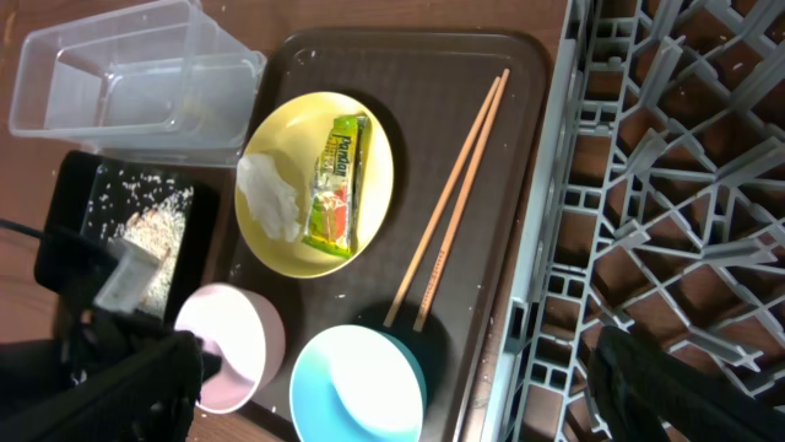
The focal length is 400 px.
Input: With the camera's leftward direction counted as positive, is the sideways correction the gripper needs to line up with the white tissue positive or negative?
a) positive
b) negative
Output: a)
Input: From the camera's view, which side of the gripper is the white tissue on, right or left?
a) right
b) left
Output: b)
